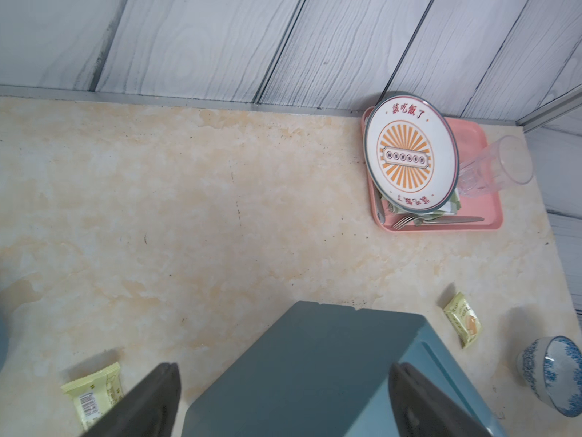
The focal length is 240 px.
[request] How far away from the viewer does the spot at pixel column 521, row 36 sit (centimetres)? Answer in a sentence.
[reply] The camera sees the spot at pixel column 521, row 36 at a depth of 40.7 cm.
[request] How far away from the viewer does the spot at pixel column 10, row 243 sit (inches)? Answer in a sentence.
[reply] The camera is separated from the spot at pixel column 10, row 243 by 10.0 in.
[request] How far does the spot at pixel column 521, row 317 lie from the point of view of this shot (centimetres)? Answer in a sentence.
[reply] In this image, the depth of the spot at pixel column 521, row 317 is roughly 49.3 cm.
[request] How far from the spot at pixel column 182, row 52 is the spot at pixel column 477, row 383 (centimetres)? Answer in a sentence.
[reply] The 3D distance between the spot at pixel column 477, row 383 and the spot at pixel column 182, row 52 comes to 65.8 cm.
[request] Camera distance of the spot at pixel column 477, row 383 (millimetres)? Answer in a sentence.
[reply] The camera is separated from the spot at pixel column 477, row 383 by 425 mm.
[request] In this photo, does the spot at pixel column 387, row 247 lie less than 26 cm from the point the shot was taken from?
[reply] no
